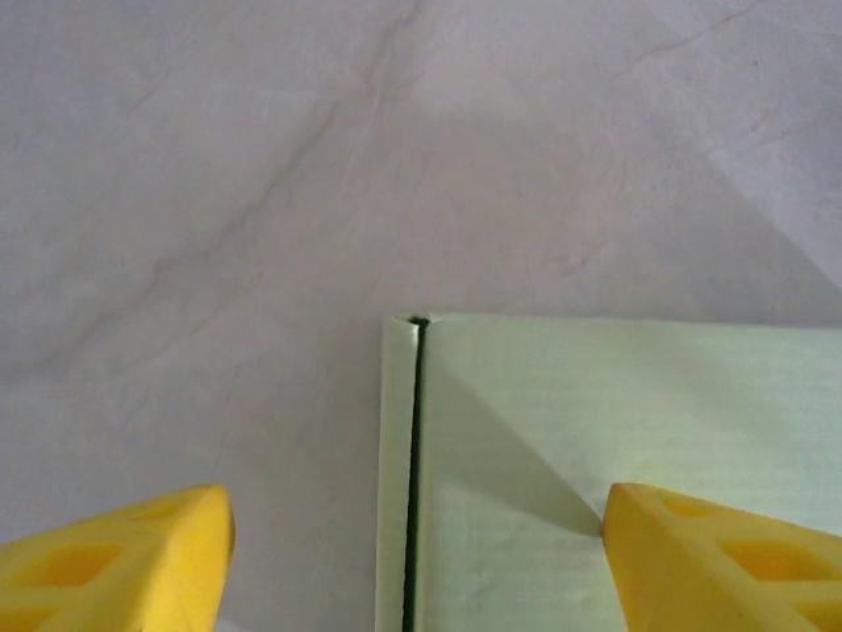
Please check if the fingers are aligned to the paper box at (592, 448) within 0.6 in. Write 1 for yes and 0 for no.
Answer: 0
